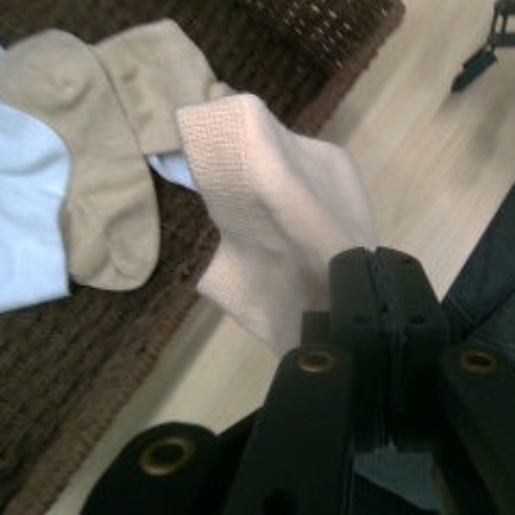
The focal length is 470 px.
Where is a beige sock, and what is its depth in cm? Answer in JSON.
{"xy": [46, 76], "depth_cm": 27.7}
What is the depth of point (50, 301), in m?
0.299
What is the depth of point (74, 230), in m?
0.295
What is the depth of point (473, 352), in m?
0.075
